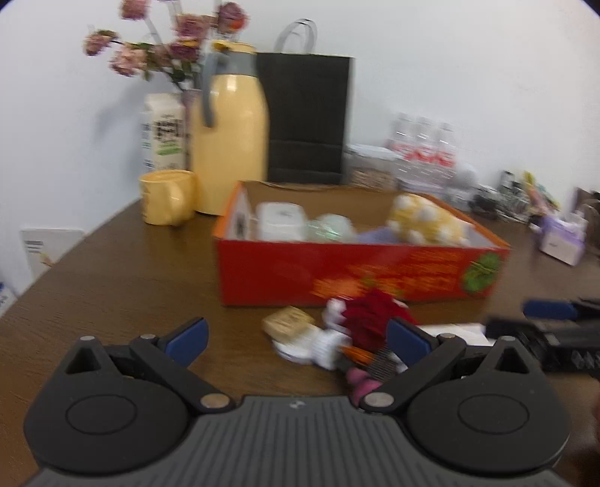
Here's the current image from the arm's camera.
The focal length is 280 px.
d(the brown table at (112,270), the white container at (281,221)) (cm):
23.3
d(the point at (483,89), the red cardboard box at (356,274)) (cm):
77.6
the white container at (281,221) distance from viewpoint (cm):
24.8
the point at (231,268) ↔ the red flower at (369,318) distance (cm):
12.2
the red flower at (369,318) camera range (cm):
19.3
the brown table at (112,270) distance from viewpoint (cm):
30.0
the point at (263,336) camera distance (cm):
23.1
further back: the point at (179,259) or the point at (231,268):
point at (179,259)
